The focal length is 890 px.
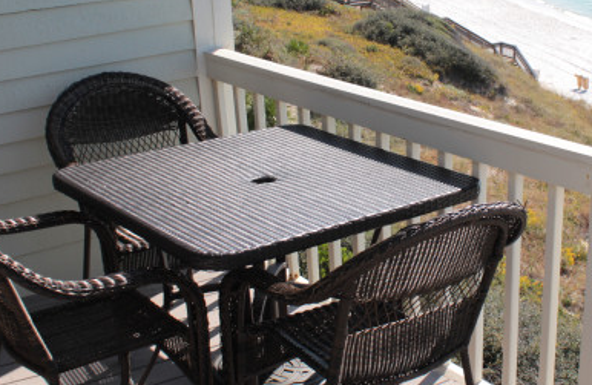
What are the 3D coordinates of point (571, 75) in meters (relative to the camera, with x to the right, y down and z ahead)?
(6.96, -2.94, 21.82)

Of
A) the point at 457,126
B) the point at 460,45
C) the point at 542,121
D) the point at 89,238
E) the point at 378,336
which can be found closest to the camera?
the point at 378,336

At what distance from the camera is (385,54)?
1831 cm

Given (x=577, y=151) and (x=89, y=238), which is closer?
(x=577, y=151)

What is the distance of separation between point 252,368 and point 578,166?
96 cm

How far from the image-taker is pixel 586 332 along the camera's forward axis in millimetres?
2235

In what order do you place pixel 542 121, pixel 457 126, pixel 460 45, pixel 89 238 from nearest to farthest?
pixel 457 126 < pixel 89 238 < pixel 542 121 < pixel 460 45

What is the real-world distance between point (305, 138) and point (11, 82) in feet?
3.98

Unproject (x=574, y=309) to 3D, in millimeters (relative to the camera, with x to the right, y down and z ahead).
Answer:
(2479, 1043, 7790)

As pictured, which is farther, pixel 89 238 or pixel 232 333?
pixel 89 238

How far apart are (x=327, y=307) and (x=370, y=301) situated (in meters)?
0.36

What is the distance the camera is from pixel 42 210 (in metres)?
3.67

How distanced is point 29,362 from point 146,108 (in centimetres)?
146

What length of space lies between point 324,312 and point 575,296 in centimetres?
651

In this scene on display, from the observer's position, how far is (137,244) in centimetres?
277

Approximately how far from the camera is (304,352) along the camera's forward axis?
2.14 m

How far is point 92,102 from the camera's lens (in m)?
3.42

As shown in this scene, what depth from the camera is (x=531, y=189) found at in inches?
464

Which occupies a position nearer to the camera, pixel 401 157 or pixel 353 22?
pixel 401 157

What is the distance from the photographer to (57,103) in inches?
131

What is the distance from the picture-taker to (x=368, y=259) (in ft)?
6.06

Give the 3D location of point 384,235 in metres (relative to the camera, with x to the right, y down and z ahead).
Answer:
(0.30, 0.14, 3.00)

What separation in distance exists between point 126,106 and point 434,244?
1890 mm
